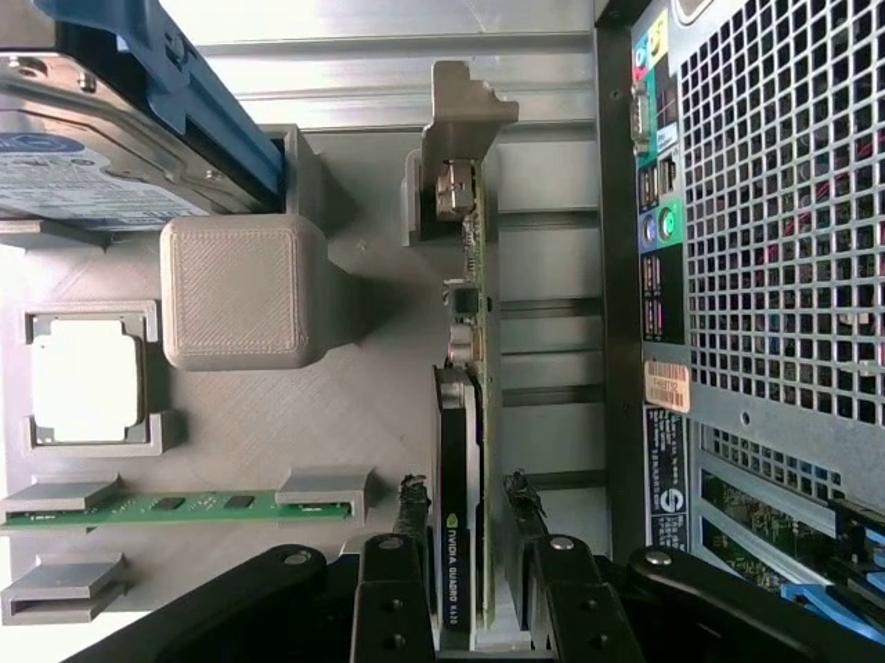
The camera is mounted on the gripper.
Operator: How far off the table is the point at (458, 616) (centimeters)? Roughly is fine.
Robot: Approximately 7 cm
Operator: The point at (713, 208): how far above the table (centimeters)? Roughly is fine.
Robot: Approximately 8 cm
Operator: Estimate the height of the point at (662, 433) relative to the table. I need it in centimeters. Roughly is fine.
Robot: Approximately 2 cm
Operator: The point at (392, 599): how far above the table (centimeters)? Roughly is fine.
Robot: Approximately 16 cm
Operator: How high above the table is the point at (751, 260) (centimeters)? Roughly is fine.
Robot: Approximately 10 cm
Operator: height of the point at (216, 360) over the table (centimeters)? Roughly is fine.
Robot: Approximately 14 cm
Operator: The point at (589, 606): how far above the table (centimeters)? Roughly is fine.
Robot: Approximately 16 cm
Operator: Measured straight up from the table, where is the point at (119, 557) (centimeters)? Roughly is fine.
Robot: Approximately 0 cm
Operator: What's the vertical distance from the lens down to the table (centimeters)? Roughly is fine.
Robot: Approximately 24 cm
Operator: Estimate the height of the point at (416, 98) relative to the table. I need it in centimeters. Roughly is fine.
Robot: Approximately 0 cm
